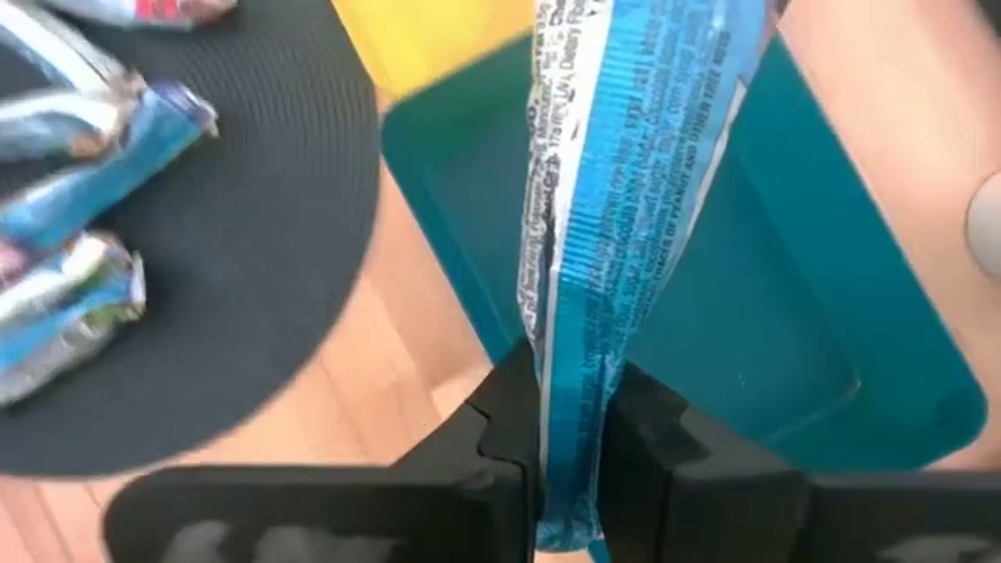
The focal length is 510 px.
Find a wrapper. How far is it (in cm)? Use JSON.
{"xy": [68, 122], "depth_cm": 27.9}
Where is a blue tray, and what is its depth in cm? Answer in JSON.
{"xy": [793, 337], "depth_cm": 28.9}
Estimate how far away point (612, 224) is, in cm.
6.6
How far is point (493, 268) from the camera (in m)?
0.294
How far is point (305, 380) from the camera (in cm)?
29.7
